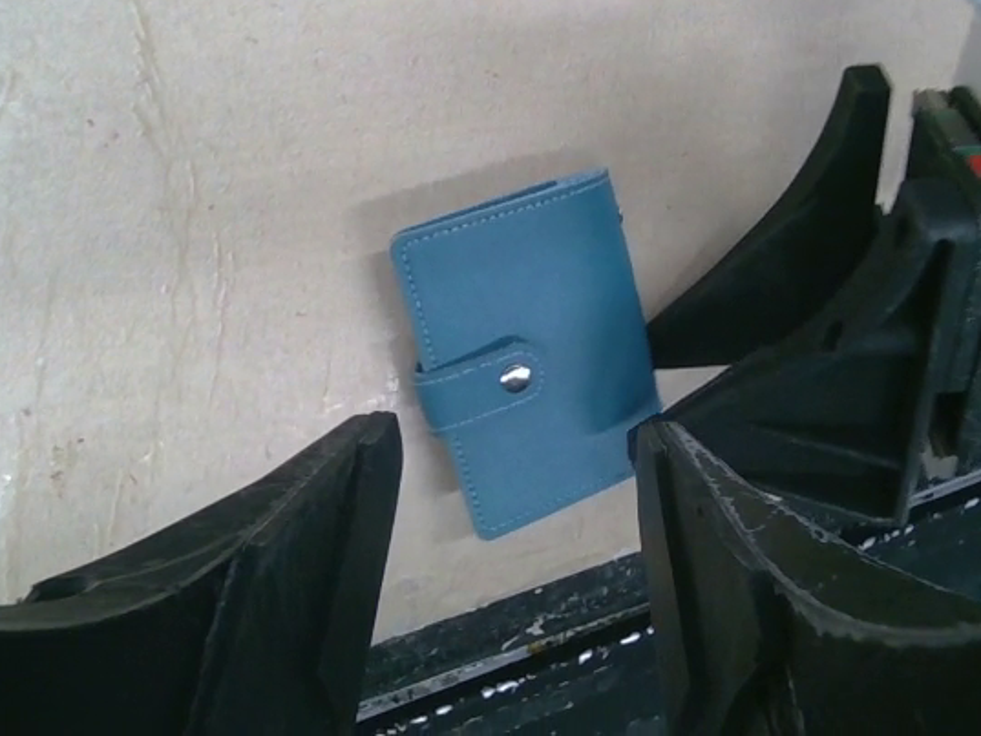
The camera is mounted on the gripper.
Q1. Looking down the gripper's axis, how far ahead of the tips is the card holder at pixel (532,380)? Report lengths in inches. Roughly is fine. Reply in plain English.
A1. Estimated 3 inches.

